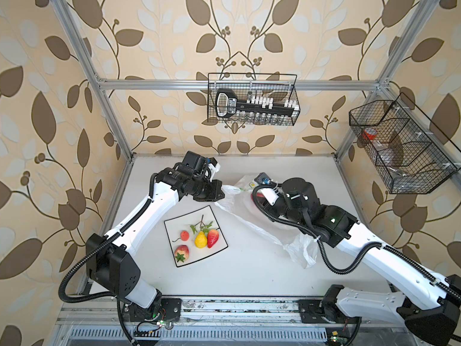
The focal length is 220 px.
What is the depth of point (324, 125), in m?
1.11
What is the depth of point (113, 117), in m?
1.06
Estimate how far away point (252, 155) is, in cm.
125.8
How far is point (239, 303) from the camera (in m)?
0.77
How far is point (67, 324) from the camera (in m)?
0.73
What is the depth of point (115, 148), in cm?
115.5
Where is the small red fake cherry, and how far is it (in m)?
(185, 235), 0.900 m
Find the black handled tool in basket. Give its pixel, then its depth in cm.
(227, 103), 85.7 cm
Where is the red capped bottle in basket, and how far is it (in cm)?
(369, 133), 89.2 cm
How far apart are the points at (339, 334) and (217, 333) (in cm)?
39.6
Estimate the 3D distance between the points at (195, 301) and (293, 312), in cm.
34.5
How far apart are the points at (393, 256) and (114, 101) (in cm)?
114.4
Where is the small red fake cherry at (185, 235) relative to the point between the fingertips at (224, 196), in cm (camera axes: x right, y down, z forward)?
-15.8, 16.7, 11.3
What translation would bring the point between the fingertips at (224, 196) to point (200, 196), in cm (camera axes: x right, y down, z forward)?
-7.5, -1.2, -10.7
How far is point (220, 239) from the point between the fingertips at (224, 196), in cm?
22.2
